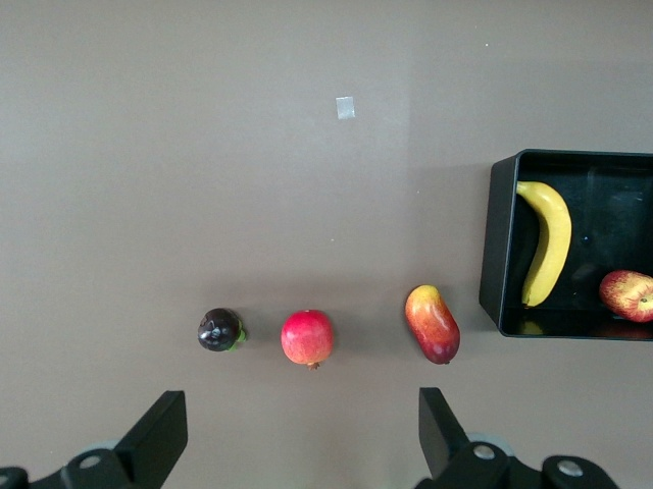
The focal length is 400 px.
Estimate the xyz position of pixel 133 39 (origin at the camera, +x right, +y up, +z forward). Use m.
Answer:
(-0.275, 0.294, 0.547)

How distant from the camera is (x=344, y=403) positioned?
0.64 metres

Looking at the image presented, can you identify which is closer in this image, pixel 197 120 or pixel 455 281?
pixel 197 120

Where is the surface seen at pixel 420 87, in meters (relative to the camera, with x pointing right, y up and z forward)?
(0.129, 0.229, 0.556)

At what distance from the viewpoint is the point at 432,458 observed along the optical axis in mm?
132

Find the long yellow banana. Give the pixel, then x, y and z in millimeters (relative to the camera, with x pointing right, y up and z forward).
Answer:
(544, 239), at (309, 13, 566)

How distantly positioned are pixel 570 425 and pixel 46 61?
0.97 m

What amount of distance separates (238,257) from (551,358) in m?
0.52

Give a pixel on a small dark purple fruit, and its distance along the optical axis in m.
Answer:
[218,329], 0.559 m

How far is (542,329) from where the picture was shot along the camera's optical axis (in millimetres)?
528

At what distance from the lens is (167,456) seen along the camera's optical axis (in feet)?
0.44

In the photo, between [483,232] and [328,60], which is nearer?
[328,60]

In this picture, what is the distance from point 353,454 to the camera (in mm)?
651

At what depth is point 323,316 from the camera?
23.22 inches

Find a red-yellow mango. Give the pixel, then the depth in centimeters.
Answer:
(433, 323), 56.0 centimeters

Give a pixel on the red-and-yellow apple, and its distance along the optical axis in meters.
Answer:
(628, 295), 0.550 meters

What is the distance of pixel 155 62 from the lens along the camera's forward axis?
55.2 centimetres

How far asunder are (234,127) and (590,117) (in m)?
0.51

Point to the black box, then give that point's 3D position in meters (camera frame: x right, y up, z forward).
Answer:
[493,245], at (0.228, 0.005, 0.550)

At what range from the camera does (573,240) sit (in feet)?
1.94

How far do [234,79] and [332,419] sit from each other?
1.774 feet

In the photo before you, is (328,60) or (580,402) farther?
(580,402)
